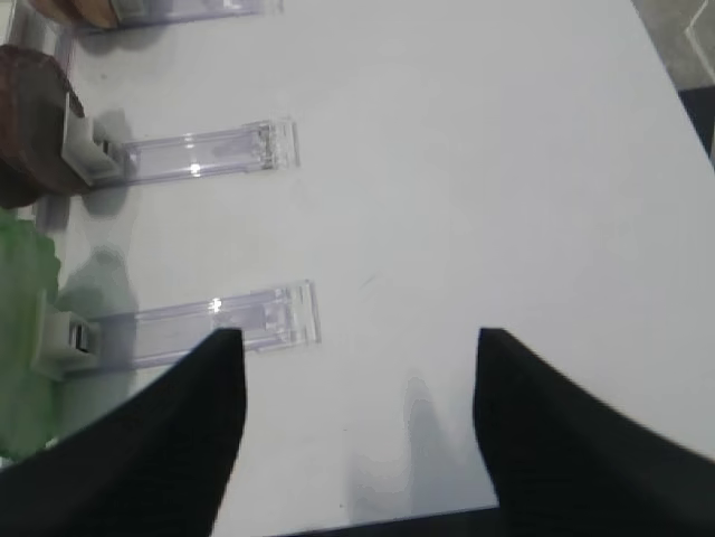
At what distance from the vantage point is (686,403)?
11.72 inches

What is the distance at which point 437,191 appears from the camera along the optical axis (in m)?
0.359

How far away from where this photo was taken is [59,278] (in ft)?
1.135

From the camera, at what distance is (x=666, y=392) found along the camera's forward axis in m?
0.301

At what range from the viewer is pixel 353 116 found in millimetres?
388

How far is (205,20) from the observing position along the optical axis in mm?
433

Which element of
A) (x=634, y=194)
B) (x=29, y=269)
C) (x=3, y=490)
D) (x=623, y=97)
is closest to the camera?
(x=3, y=490)

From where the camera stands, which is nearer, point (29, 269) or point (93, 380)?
point (29, 269)

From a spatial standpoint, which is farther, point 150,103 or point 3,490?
point 150,103

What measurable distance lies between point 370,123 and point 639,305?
0.208 metres

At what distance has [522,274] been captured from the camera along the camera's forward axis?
332 millimetres

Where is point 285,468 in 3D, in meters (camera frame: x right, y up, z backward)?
(-0.041, -0.117, -0.295)

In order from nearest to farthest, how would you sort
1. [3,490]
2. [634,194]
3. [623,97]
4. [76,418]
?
[3,490], [76,418], [634,194], [623,97]

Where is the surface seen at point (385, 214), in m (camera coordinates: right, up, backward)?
(0.016, 0.024, -0.354)

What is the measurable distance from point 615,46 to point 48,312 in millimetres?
410

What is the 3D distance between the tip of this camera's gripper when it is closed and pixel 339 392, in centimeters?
19.4

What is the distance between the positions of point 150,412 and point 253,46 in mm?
385

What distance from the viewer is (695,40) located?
146.4 cm

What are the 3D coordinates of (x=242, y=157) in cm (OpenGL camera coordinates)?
(-8.1, 6.5, -37.7)

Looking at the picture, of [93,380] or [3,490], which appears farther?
[93,380]

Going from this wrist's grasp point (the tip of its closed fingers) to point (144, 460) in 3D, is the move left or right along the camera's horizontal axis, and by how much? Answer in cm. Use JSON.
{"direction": "left", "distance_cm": 2.7}

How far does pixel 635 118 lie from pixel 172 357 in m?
0.339

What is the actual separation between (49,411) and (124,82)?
0.795 feet

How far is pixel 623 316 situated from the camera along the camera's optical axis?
31.9cm

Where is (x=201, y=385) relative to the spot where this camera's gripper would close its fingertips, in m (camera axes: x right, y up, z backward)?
(-0.027, 0.002, 0.029)

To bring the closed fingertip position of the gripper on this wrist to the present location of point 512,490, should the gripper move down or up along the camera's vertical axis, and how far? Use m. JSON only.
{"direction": "down", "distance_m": 0.018}

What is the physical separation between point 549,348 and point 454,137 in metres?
0.155
